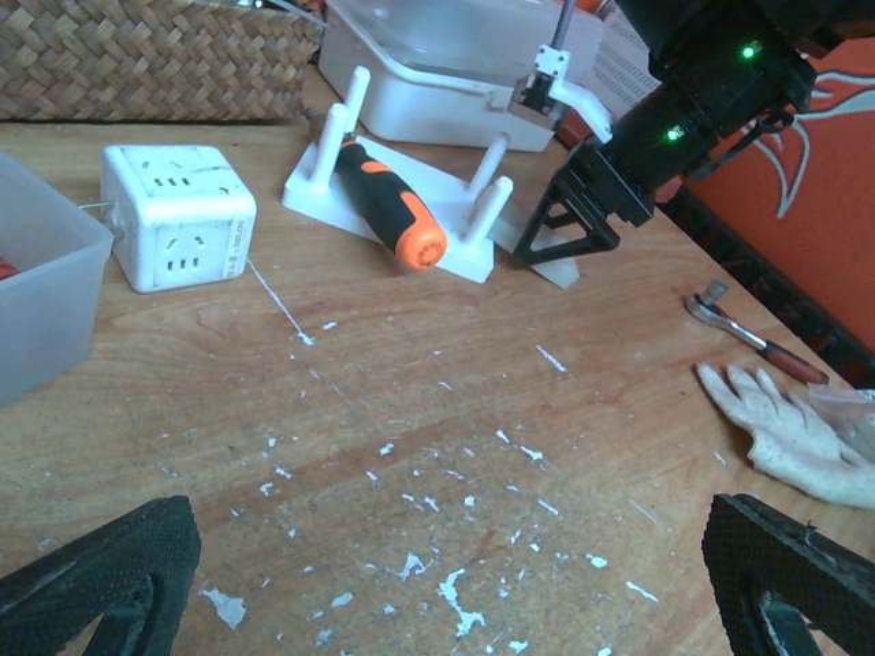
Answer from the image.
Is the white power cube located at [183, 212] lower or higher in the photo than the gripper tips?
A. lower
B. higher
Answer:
B. higher
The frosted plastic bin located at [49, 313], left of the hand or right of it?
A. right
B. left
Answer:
B. left
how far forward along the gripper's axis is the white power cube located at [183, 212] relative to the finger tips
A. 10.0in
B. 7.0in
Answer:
B. 7.0in
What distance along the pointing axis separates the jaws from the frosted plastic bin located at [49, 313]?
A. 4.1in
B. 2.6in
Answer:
A. 4.1in
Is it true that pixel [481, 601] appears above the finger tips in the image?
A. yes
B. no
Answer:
B. no
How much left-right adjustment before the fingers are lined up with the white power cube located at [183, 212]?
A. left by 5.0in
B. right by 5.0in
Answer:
A. left by 5.0in
